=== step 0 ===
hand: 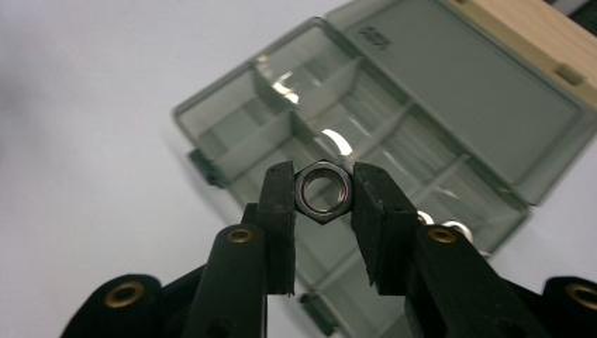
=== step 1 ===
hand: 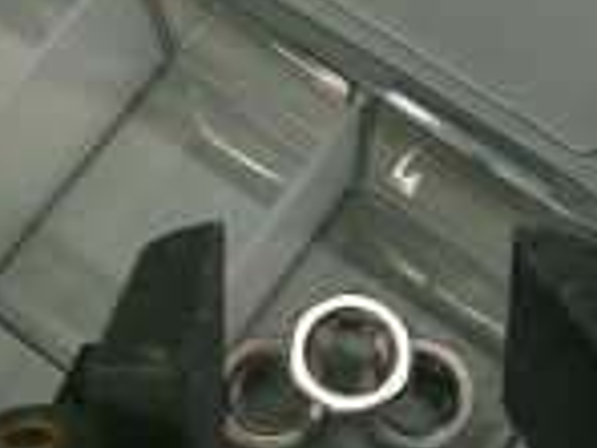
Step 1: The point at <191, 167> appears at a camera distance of 0.182 metres.
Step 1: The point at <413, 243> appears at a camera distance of 0.177 metres.
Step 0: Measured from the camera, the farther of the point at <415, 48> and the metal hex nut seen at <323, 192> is the point at <415, 48>.
